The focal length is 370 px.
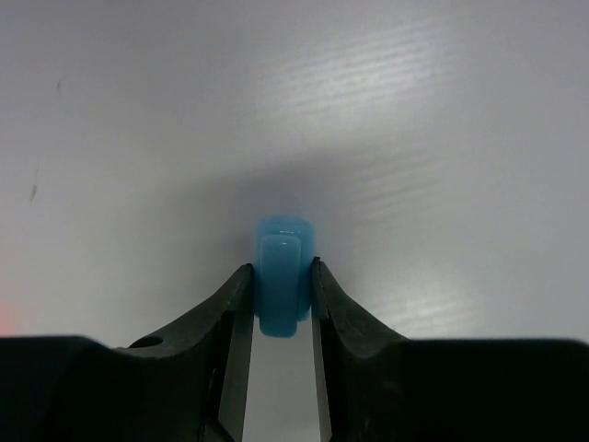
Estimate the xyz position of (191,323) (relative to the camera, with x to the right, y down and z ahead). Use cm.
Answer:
(-2.5, 2.3, 8.5)

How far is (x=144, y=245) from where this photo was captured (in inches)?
6.31

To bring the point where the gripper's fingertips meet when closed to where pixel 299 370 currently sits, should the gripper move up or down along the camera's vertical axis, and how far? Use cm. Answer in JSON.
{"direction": "down", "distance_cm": 5.0}

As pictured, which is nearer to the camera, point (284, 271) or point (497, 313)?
point (284, 271)

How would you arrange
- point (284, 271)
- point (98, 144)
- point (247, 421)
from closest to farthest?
point (284, 271) < point (98, 144) < point (247, 421)

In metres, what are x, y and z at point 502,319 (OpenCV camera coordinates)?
(0.093, 0.043, 0.163)

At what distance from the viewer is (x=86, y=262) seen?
16.3cm

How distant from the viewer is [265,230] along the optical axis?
13.0 centimetres

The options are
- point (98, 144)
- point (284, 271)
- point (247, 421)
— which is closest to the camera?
point (284, 271)

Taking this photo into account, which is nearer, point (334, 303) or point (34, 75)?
point (334, 303)

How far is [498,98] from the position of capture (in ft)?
0.468

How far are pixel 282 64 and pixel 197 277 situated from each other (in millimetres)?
97

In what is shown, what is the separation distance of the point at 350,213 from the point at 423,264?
0.040m

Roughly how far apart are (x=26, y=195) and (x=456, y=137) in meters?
0.184

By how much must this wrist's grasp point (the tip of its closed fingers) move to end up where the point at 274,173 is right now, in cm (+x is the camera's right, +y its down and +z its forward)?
(-0.4, -4.0, 0.3)

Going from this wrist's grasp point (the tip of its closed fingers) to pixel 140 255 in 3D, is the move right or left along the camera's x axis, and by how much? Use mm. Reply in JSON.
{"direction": "left", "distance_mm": 64}

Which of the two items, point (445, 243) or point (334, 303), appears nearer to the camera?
point (334, 303)

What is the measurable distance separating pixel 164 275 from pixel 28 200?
67 mm

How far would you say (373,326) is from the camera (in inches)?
3.20

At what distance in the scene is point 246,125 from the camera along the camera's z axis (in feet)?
0.485

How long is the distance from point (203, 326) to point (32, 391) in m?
0.052

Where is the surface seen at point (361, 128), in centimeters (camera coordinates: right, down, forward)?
(2.6, -3.8, 14.7)

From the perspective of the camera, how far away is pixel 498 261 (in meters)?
0.157

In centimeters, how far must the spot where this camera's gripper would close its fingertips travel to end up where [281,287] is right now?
1.7

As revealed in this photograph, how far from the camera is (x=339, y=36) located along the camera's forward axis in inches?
5.49

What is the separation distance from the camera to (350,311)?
3.60 inches

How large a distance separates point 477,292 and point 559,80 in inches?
3.60
